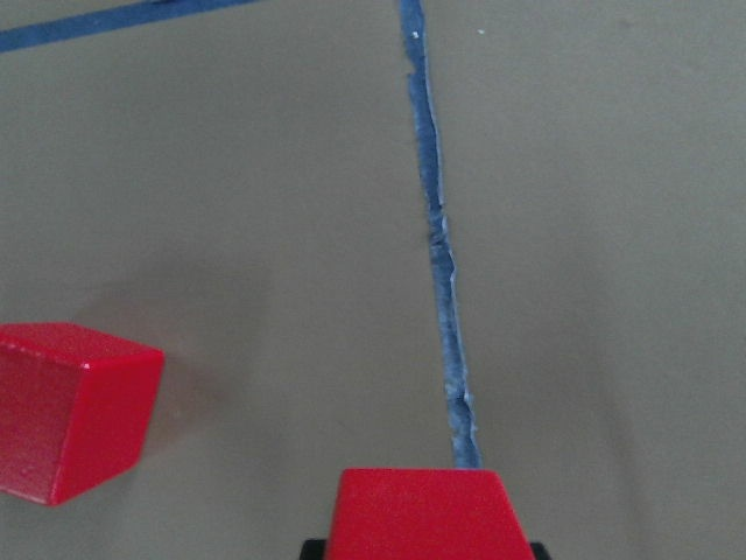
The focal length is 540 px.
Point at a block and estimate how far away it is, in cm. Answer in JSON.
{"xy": [78, 385], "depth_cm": 17.3}
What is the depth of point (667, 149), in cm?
20.2
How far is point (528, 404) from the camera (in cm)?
20.4
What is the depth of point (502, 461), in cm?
20.4
